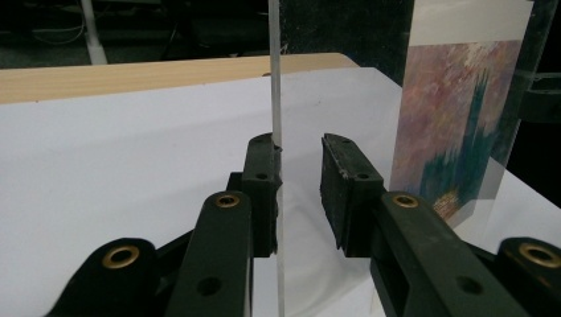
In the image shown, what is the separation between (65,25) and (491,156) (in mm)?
2029

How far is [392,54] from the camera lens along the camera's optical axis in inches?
4.80

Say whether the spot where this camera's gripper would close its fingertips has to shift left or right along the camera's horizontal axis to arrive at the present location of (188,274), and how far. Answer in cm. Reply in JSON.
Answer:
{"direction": "left", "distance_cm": 2.1}

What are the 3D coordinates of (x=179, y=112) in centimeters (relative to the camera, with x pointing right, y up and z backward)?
(-13.2, 6.0, -37.2)

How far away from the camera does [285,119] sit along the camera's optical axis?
0.318 ft

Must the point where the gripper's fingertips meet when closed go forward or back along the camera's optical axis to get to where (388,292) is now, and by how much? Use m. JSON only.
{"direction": "back", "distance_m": 0.036}

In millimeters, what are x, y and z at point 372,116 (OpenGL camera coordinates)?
(41, 19, -129)

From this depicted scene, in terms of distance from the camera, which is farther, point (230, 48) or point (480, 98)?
point (230, 48)

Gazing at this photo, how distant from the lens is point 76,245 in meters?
0.231

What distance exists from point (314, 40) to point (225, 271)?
7.4 centimetres

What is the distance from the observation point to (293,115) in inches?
3.86

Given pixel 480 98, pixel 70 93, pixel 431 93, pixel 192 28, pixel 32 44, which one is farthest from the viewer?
pixel 32 44

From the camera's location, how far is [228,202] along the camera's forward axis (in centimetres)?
7.5

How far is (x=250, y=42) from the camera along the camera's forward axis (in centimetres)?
113.4

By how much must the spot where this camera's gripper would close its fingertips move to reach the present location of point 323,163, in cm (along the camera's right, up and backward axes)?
(1.2, -0.6, -0.2)

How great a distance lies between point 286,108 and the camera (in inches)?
3.76

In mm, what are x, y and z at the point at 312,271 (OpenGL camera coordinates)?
(14, -49, -125)

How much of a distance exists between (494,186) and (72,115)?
0.429 meters

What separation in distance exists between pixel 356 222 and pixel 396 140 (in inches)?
3.30

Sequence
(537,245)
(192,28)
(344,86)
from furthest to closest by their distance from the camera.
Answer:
1. (192,28)
2. (344,86)
3. (537,245)

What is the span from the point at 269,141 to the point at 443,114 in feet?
0.411

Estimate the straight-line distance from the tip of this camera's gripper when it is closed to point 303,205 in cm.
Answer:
2.4

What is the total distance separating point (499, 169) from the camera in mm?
232

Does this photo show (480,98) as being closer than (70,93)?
Yes

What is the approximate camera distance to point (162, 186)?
29.0 cm

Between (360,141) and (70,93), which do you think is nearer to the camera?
(360,141)

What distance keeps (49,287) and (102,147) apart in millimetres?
145
